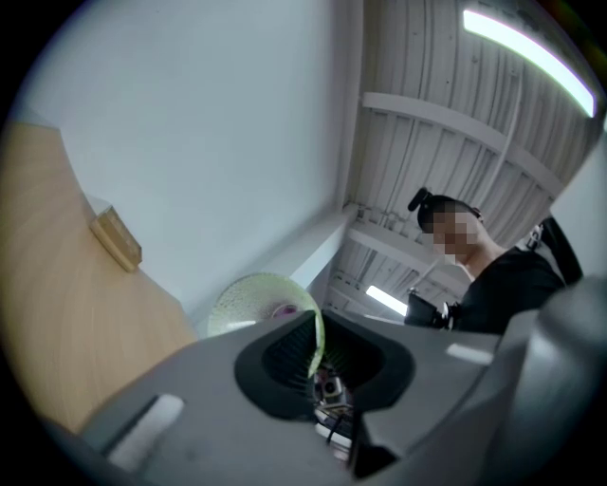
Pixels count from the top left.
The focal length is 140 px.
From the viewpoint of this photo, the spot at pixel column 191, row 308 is 69 cm away.
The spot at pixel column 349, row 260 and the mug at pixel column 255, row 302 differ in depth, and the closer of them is the mug at pixel column 255, row 302.
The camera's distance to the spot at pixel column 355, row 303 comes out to 297 cm.
